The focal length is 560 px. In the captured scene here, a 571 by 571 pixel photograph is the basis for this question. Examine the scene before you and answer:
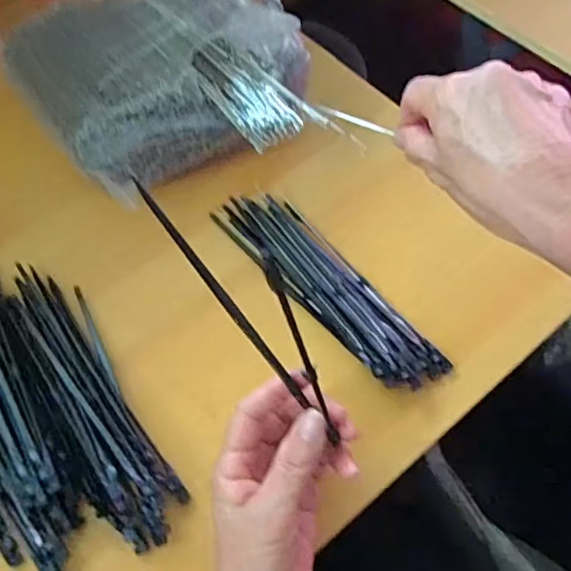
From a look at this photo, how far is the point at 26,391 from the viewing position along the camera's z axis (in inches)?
13.96

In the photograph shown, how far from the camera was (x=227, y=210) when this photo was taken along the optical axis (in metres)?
0.447

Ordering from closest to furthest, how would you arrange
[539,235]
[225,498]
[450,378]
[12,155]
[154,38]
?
1. [539,235]
2. [225,498]
3. [450,378]
4. [154,38]
5. [12,155]

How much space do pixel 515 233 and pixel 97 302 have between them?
0.933ft

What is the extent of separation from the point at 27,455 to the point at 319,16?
0.818 m

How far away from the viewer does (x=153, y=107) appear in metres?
0.409

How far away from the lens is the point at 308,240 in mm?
435

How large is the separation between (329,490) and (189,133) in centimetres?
28.2

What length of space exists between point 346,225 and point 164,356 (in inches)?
6.93

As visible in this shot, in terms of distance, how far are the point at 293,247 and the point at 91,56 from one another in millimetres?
229

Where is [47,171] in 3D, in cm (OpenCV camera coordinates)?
(-22.1, -10.6, 49.4)

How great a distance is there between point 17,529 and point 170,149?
11.41 inches

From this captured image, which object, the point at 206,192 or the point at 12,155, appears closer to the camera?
the point at 206,192

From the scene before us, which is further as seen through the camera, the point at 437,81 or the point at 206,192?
the point at 206,192

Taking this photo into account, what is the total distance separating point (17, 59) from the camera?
0.447 m

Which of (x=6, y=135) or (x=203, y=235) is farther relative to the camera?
(x=6, y=135)

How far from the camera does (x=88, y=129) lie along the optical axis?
403 millimetres

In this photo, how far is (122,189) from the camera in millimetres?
412

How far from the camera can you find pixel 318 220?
1.484 ft

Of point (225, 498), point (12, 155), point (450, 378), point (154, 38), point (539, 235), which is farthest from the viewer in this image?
point (12, 155)

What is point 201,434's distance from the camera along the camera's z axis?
1.228ft

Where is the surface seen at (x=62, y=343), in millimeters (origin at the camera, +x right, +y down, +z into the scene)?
(-158, 41, 381)

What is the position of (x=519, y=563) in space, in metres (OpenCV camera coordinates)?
(0.185, 0.223, 0.477)
